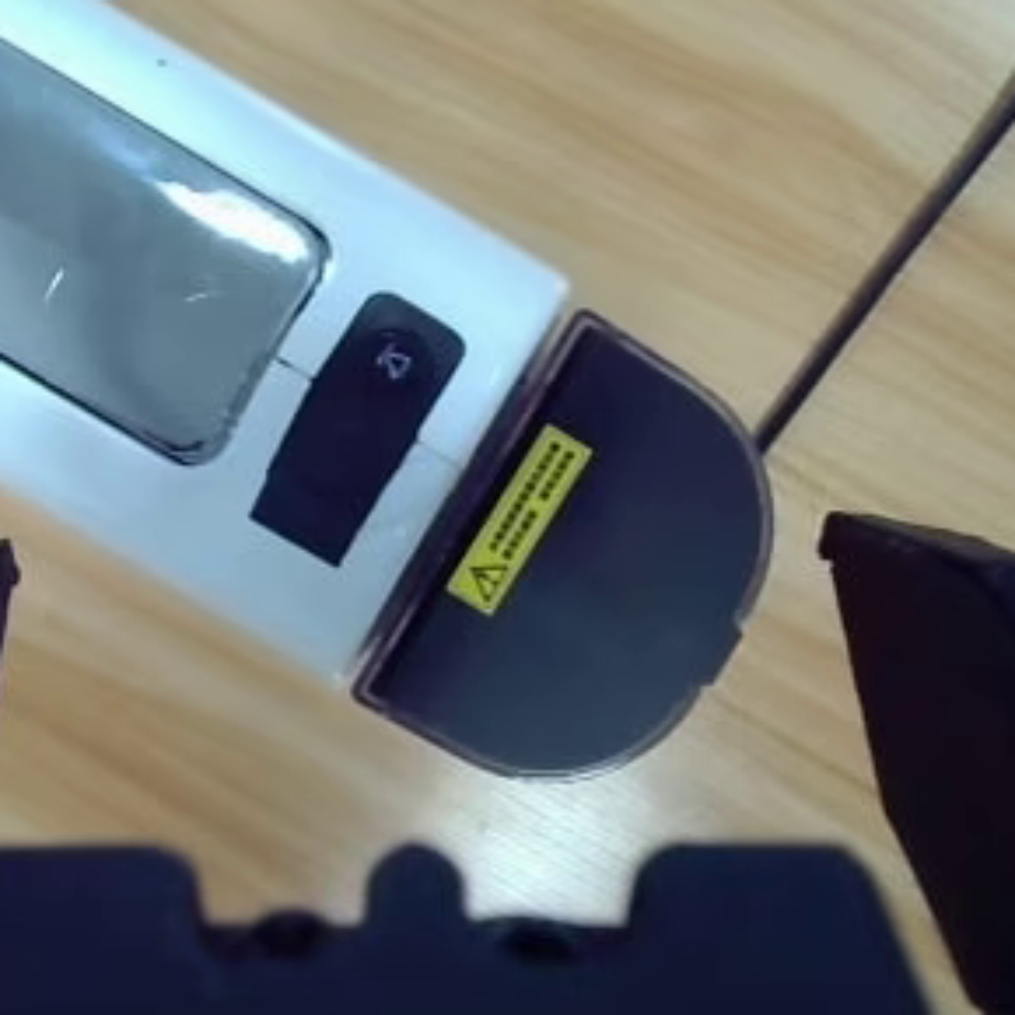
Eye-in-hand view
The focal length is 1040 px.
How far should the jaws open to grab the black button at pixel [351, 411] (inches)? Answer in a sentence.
I'd estimate 0.8 in.
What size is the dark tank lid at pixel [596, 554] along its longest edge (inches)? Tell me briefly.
Roughly 3.9 in.
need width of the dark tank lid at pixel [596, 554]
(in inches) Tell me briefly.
Around 2.6 in across.
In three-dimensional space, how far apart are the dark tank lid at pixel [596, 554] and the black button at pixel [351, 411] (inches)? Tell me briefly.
Approximately 3.1 in.
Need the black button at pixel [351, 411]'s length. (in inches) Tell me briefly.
Approximately 1.9 in.
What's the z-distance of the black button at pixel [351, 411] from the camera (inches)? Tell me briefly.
Approximately 7.4 in.
